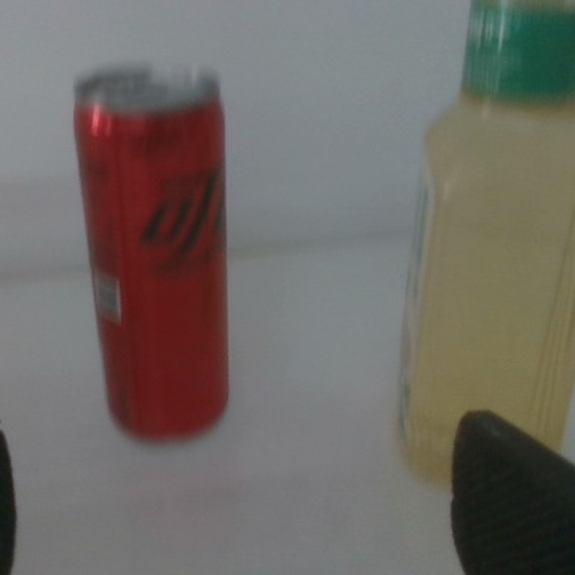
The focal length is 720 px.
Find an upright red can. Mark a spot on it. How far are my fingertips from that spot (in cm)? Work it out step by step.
Where the fingertips would meet: at (229, 476), depth: about 11.9 cm
Upright red can: at (154, 253), depth: about 27.0 cm
Ahead = object depth - fingertip depth = 27.0 - 11.9 = 15.1 cm
Right of the fingertips: about -2.3 cm
Down from the fingertips: about -4.4 cm
Total distance = sqrt(ahead^2 + right^2 + down^2) = sqrt(15.1^2 + (-2.3)^2 + (-4.4)^2) = 15.9 cm
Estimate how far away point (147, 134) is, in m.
0.246
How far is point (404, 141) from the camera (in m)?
0.468
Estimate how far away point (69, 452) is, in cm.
31.6
